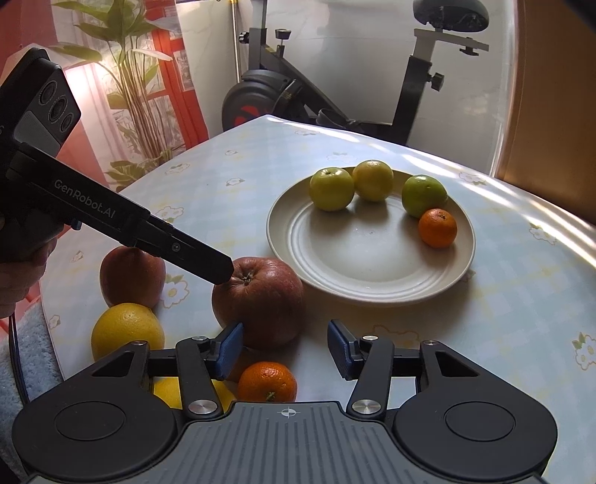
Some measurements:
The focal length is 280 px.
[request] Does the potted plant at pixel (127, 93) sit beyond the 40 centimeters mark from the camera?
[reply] yep
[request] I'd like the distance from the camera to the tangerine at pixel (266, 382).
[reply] 15.2 centimeters
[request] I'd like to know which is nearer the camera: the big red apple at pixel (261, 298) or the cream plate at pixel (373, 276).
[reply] the big red apple
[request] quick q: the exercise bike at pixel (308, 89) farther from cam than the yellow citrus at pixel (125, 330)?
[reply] yep
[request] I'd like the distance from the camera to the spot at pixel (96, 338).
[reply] 16.0 centimeters
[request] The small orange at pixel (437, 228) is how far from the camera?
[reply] 22.4 centimeters
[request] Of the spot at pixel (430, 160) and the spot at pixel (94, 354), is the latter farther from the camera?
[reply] nope
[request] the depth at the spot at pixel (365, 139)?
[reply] 44.5 centimeters
